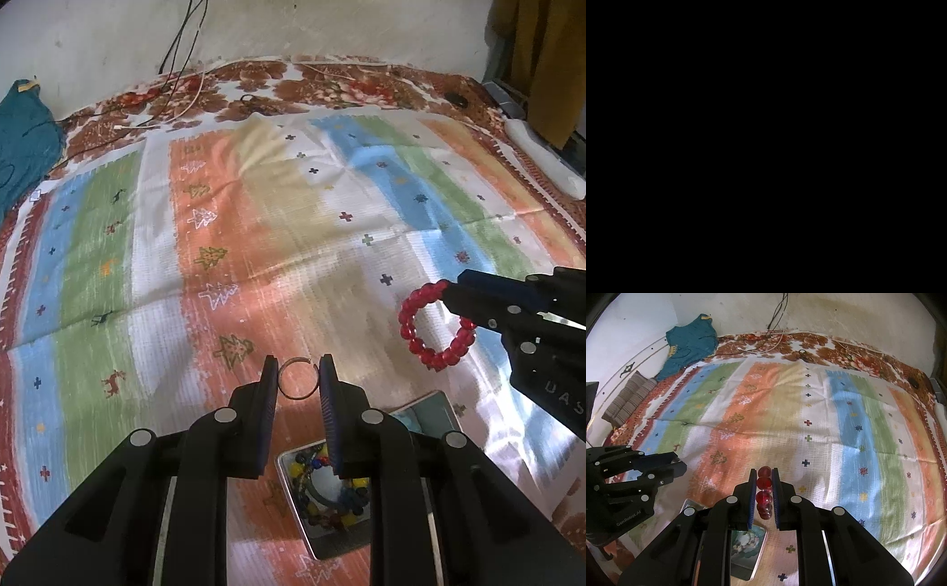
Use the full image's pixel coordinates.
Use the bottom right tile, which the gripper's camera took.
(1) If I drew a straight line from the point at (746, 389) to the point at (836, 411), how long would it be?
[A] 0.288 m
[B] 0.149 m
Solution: A
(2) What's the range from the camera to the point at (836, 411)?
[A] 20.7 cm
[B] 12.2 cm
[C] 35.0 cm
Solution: C
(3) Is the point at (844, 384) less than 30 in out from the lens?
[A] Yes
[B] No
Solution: A
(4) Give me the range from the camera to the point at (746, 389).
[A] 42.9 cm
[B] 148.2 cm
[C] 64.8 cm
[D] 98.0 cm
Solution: A
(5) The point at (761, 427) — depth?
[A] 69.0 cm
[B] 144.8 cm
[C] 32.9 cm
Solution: C
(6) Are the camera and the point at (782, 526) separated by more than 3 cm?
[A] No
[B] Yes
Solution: B
